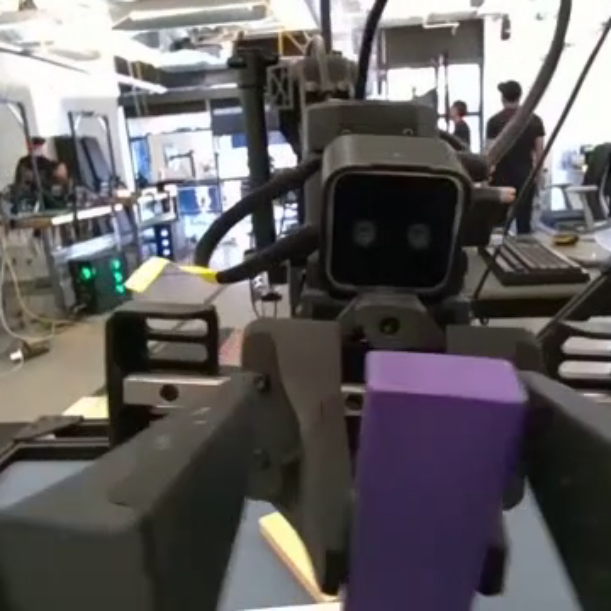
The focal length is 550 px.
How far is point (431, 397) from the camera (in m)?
0.09
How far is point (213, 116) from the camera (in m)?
5.25
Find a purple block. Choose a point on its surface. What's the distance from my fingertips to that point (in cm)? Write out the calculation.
Where the fingertips would meet: at (381, 407), depth ≈ 11.0 cm
Purple block: at (437, 450), depth ≈ 8.8 cm
Ahead = object depth - fingertip depth = 8.8 - 11.0 = -2.2 cm
Right of the fingertips ≈ 0.7 cm
Down from the fingertips ≈ 0.3 cm
Total distance = sqrt(ahead^2 + right^2 + down^2) = sqrt((-2.2)^2 + 0.7^2 + 0.3^2) = 2.3 cm
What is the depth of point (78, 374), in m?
3.31
